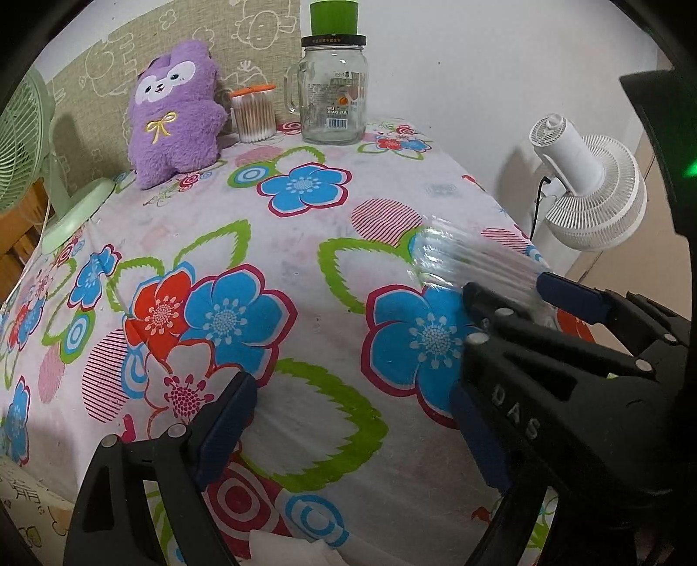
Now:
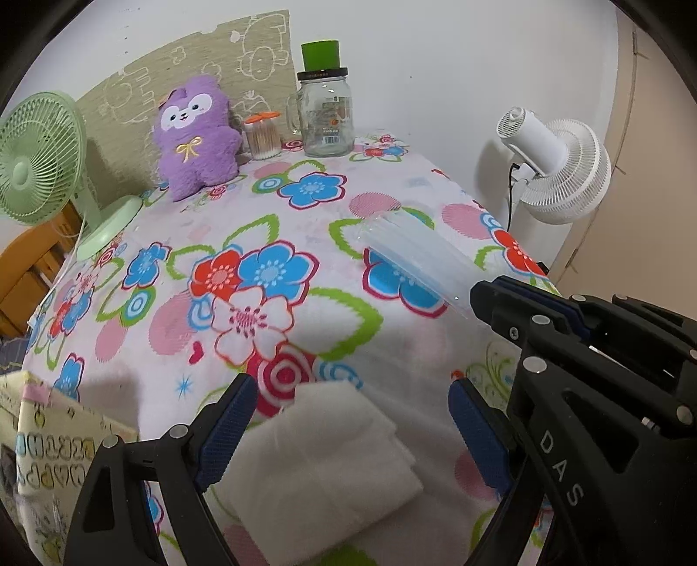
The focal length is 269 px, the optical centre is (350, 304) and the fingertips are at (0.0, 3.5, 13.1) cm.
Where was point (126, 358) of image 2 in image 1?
[63, 408]
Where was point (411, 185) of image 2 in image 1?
[436, 194]
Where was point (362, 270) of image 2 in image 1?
[362, 335]
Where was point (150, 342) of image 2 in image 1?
[83, 395]
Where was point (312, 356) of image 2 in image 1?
[275, 485]
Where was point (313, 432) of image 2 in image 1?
out of view
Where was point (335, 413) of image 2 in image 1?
out of view
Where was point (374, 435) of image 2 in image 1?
out of view
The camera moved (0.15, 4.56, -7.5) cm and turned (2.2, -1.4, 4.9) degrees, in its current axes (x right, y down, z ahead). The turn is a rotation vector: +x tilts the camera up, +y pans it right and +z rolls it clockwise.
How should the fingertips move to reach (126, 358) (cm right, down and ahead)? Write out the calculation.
Match in image 1: (63, 408)
Lens distortion: too large to triangulate
Depth ≈ 16.5 cm
Right of the camera ≈ -19.0 cm
Down from the camera ≈ 4.6 cm
Offset = (right, down, depth) - fingertips = (-19.0, 4.6, 16.5) - (0.0, 3.5, 13.1) = (-19.0, 1.1, 3.4) cm
Would the fingertips close on that exact spot? no
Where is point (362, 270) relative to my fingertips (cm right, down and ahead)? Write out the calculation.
Match in image 1: (362, 335)
Lens distortion: small
Corrected for the turn = (362, 335) rotated by (-2.2, 1.4, -4.9) degrees = (372, 344)
Parallax in y = 344 - 270 = 74 px
Pixels from centre = 344 - 304 = 40 px
Depth = (focal length × move down - pixels from centre × move ahead) / parallax = (269 × 4.56 - 40 × (-7.5)) / 74 = (1226.64 - (-300)) / 74 = 1526.64 / 74 = 20.6 cm
Right of the camera = (x - centre x) × depth / focal length = (362 - 350) × 20.6 / 269 = 0.9 cm
Down from the camera = (y - centre y) × depth / focal length = (270 - 304) × 20.6 / 269 = -2.6 cm
Offset = (right, down, depth) - fingertips = (0.9, -2.6, 20.6) - (0.0, 3.5, 13.1) = (0.9, -6.1, 7.5) cm
Would the fingertips close on that exact spot? no
